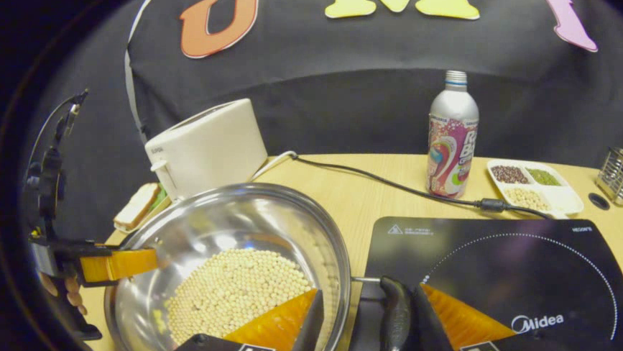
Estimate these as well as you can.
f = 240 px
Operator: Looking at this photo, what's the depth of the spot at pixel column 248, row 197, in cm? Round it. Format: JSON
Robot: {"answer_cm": 26}
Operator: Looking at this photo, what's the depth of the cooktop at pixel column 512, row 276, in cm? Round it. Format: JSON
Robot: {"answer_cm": 11}
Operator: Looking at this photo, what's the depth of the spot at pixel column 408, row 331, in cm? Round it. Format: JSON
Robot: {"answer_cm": 8}
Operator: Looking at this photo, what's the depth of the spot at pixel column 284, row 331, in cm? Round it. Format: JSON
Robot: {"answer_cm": 8}
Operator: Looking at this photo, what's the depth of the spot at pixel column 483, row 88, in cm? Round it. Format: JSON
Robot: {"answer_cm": 39}
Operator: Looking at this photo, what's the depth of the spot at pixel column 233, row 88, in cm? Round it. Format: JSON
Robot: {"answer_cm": 58}
